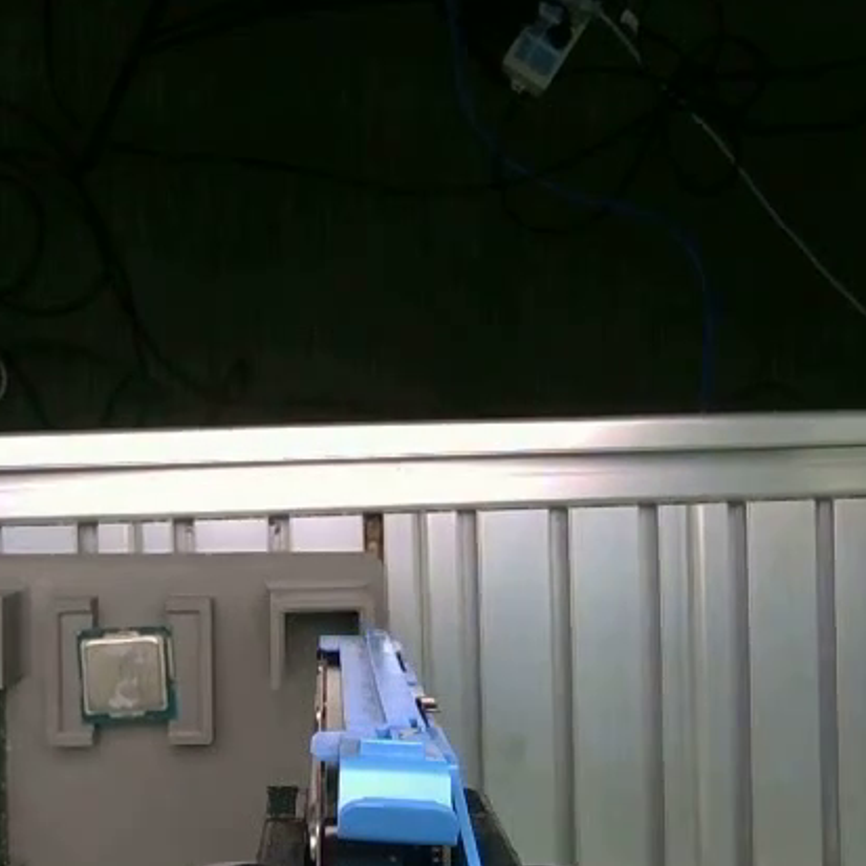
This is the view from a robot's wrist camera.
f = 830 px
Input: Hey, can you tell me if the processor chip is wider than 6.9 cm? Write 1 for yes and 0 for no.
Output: 0
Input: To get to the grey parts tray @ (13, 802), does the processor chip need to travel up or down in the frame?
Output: down
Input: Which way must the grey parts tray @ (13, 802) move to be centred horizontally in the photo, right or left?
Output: right
